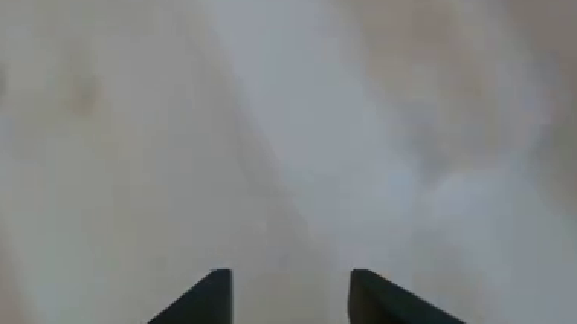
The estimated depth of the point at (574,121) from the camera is sixteen centimetres.
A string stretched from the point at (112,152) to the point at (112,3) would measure six centimetres.
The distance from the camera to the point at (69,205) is seventeen centimetres.
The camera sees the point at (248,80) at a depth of seventeen centimetres.
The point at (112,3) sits eighteen centimetres from the camera.
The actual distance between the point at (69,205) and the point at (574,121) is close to seventeen centimetres.
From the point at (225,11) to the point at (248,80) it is three centimetres.
